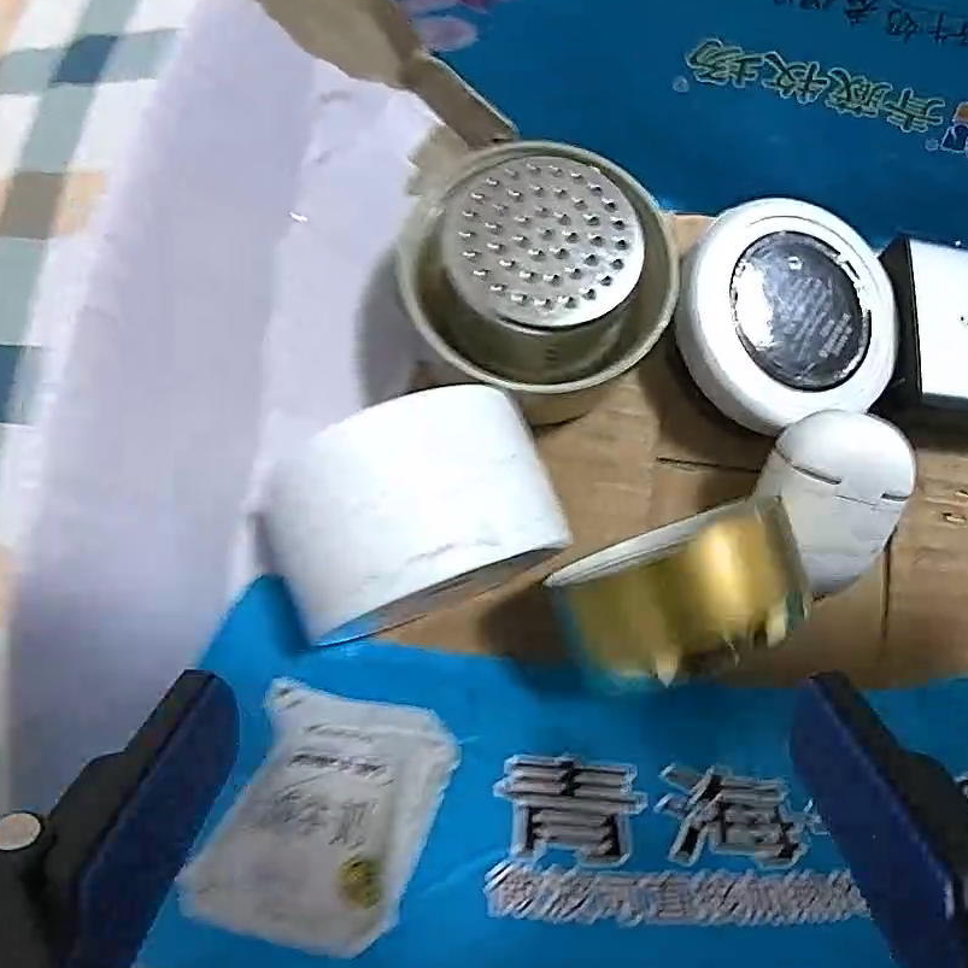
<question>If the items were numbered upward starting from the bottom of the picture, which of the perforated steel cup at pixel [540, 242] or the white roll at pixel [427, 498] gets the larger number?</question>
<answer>The perforated steel cup</answer>
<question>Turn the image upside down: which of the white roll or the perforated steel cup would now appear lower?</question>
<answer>The perforated steel cup</answer>
